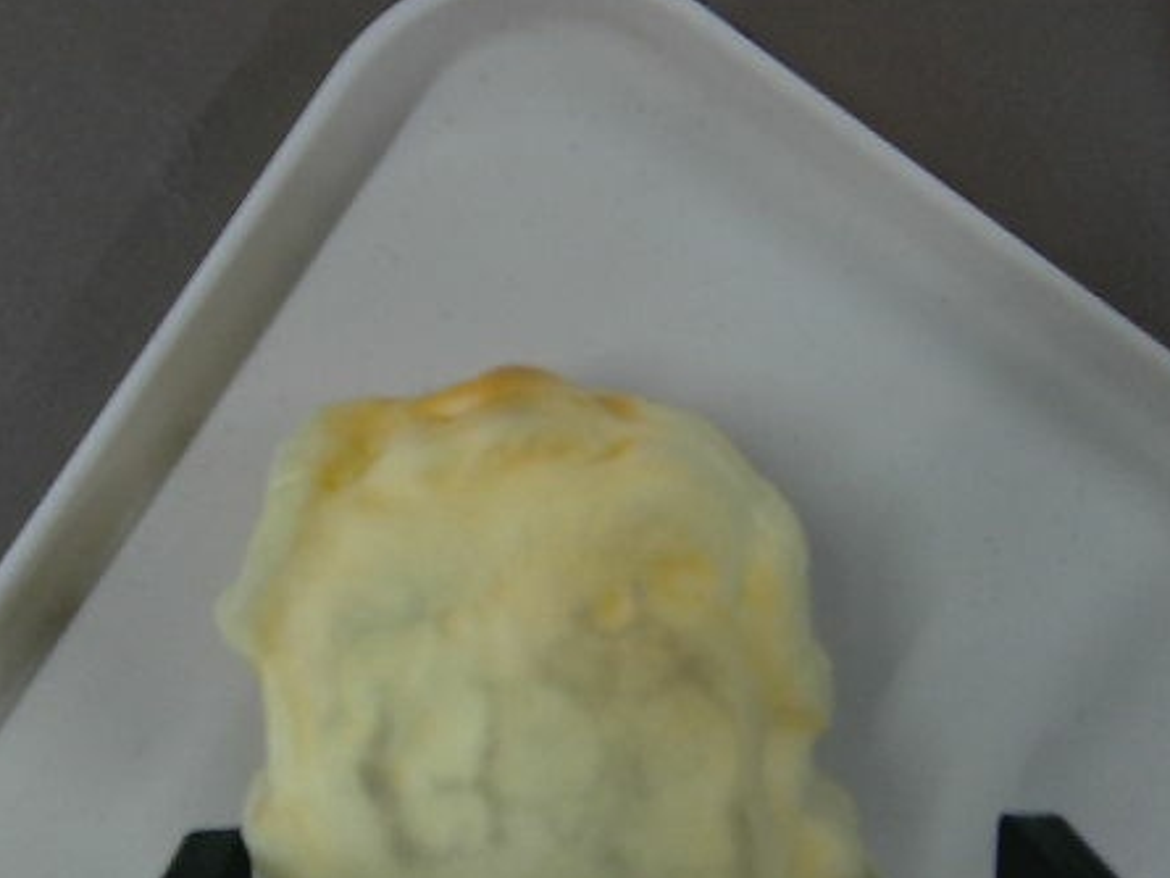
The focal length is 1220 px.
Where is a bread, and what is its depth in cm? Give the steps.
Location: (540, 813)
Edge pixels: (269, 753), (828, 684)
Apparent size = √((828 − 269)² + (753 − 684)²) = 563 px
Actual size ≈ 6.2 cm
Depth = focal length × actual size ÷ apparent size = 1220 × 6.2 ÷ 563 = 13.4 cm
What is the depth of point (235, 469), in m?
0.163
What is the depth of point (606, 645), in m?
0.129
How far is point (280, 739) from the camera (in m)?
0.131
